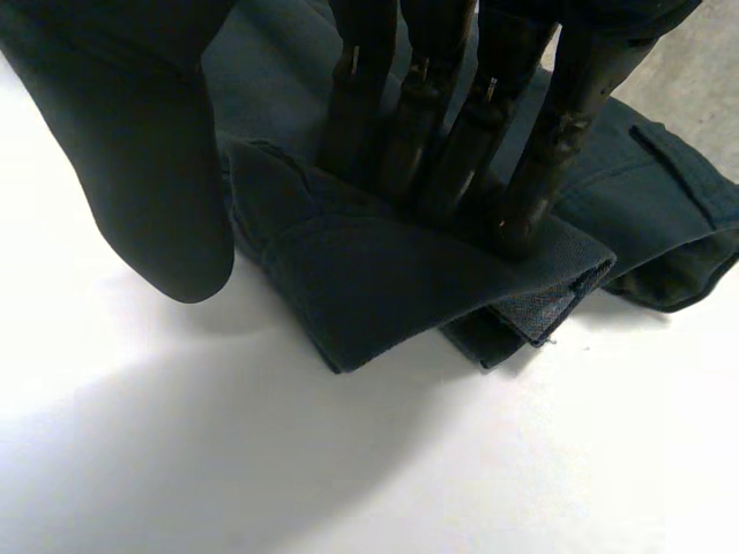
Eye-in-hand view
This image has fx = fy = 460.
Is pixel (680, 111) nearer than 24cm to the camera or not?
No
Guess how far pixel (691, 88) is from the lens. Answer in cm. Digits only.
54.9
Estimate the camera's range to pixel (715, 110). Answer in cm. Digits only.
53.8
